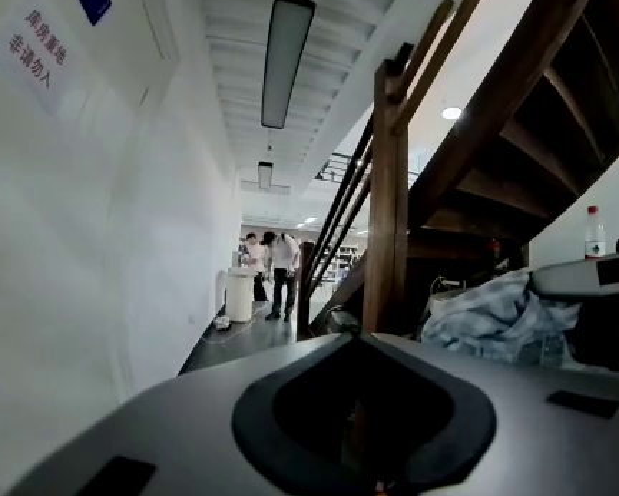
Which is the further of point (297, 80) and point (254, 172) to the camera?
point (254, 172)

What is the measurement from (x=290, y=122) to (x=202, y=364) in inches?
103.20

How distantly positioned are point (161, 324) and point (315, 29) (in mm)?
2193

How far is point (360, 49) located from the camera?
1.140 m

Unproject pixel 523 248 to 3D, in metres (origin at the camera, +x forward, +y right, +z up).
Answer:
(1.259, 1.732, -0.043)

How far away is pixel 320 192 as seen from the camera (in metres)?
4.993

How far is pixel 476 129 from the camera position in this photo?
0.572 m

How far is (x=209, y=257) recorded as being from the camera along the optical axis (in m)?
2.675

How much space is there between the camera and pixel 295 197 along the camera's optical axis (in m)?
4.809

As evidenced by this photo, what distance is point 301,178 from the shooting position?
377.6 cm

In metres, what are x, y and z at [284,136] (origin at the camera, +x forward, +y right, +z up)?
(2.534, -0.347, 1.376)

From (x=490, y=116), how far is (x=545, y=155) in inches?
20.45

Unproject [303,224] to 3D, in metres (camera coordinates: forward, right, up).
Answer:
(5.955, -0.187, 0.645)

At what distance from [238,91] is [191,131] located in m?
0.676

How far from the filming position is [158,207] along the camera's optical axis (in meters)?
1.202

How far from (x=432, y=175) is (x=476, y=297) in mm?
880

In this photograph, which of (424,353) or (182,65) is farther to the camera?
(182,65)

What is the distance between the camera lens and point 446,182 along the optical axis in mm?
744

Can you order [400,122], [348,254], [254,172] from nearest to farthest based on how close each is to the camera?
[400,122], [254,172], [348,254]

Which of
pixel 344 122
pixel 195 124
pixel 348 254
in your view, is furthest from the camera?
pixel 348 254

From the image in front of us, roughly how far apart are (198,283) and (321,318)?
4.476ft

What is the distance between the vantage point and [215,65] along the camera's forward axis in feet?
4.578

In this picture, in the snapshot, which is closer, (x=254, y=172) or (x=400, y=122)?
(x=400, y=122)
